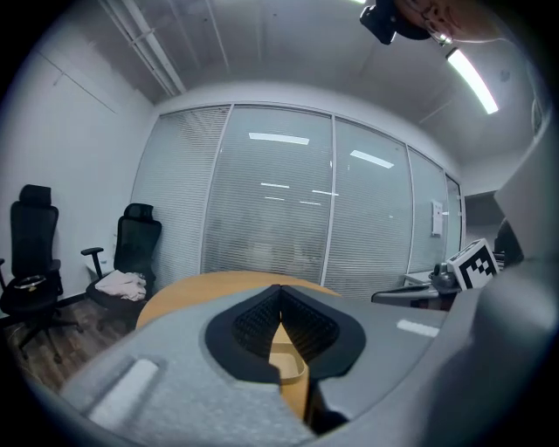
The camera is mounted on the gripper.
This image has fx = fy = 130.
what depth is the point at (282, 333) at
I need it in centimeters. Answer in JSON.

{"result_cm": 37}

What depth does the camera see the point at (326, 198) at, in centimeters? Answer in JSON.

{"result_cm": 112}

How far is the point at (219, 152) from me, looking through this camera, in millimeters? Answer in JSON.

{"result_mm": 1108}

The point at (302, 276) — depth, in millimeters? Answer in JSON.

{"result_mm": 1088}

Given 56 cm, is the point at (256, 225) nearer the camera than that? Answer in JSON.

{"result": false}

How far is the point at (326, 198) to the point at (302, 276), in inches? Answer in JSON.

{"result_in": 28}

